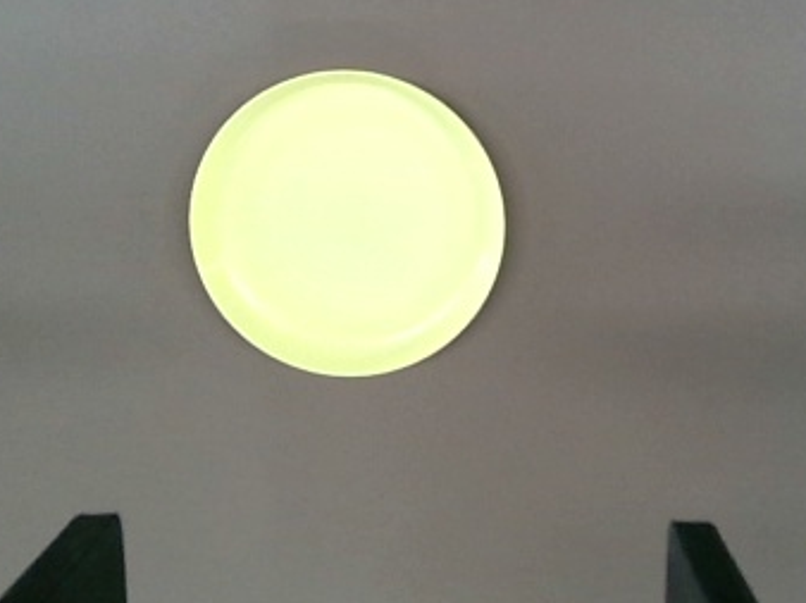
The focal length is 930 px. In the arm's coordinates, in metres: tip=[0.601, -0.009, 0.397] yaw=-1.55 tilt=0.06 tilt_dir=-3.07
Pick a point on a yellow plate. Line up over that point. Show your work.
Yellow plate: pixel (346, 199)
Where the gripper would land: (439, 192)
Offset right in the image ≈ -0.056 m
Offset up in the image ≈ -0.003 m
Image right, in the arm's axes = (cos(yaw), sin(yaw)) = (cos(-1.55), sin(-1.55)) = (0.021, -1.000)
Image up, in the arm's axes = (-sin(yaw), cos(yaw)) = (1.000, 0.021)
Move = offset right · image right + offset up · image up = -0.056 · (0.021, -1.000) + (-0.003) · (1.000, 0.021) = (-0.004, 0.056) m
Target = tip + move = (0.601, -0.009) + (-0.004, 0.056) = (0.597, 0.047) m
Length of the move = √((-0.004)² + 0.056²) = 0.056 m
Lined up already (within 0.02 m)? 0.056 ≥ 0.02, so no
